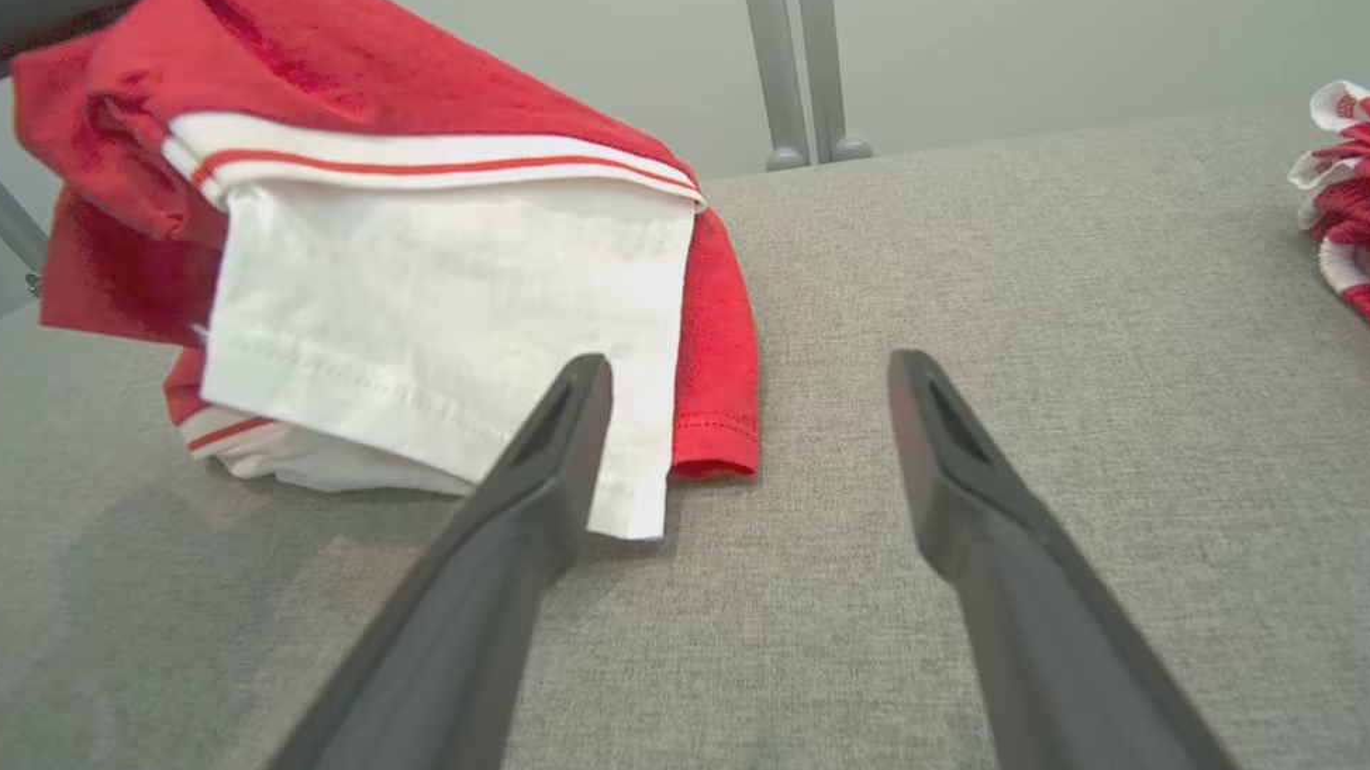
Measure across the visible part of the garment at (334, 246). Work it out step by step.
True size ≈ 21.0 cm
Edges: (16, 79), (754, 467)
Size in the image = √((754 − 16)² + (467 − 79)²) = 834 px
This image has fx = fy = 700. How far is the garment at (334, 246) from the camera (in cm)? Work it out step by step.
Distance = focal length × true size / size in the image = 700 × 21.0 / 834 = 17.6 cm
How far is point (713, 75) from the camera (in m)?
0.69
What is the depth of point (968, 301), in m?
0.27
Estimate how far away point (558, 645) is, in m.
0.19
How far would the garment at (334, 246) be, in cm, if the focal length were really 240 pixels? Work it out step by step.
Distance = focal length × true size / size in the image = 240 × 21.0 / 834 = 6.0 cm
